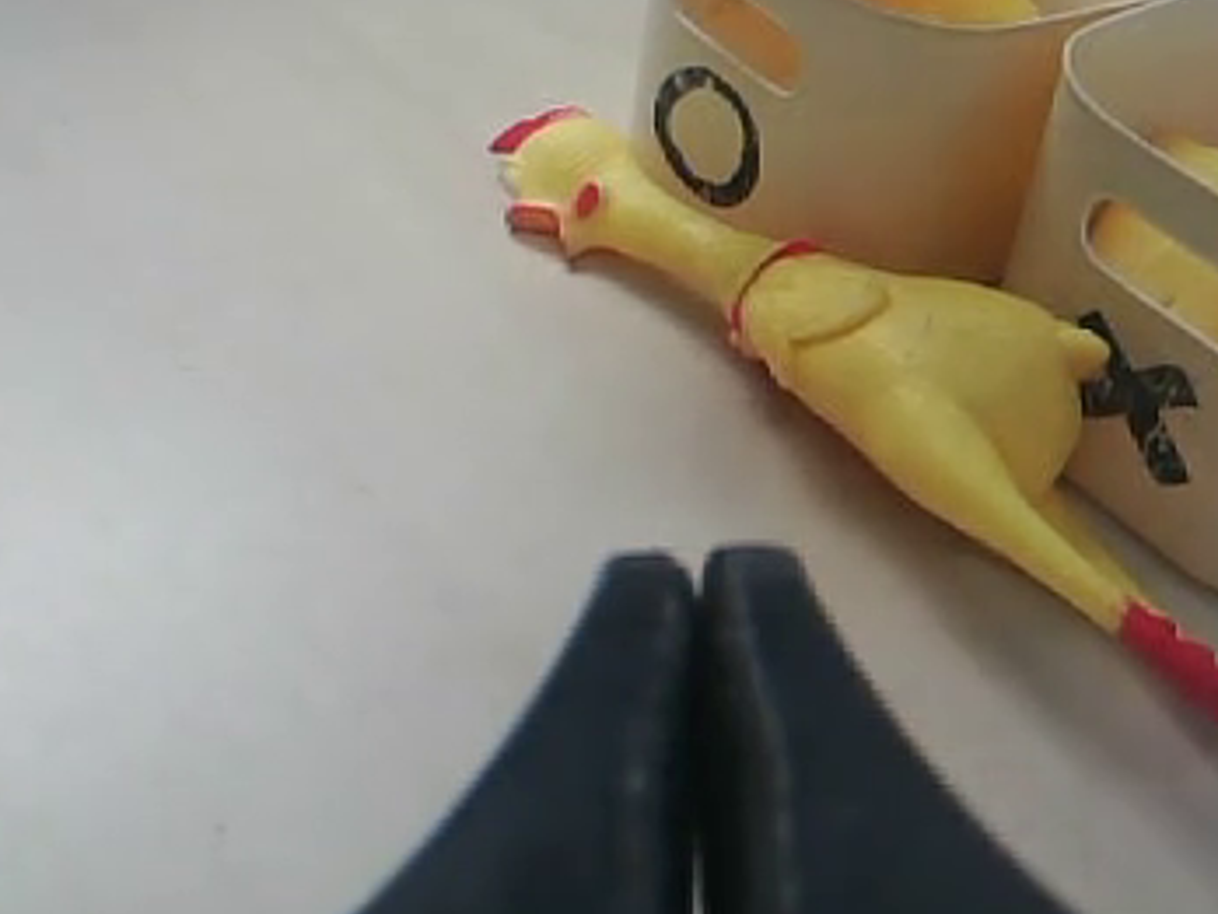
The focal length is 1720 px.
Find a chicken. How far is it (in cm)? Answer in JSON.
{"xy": [950, 383], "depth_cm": 54.5}
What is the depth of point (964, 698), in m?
0.530
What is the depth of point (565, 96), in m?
0.789
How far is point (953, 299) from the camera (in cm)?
57.5
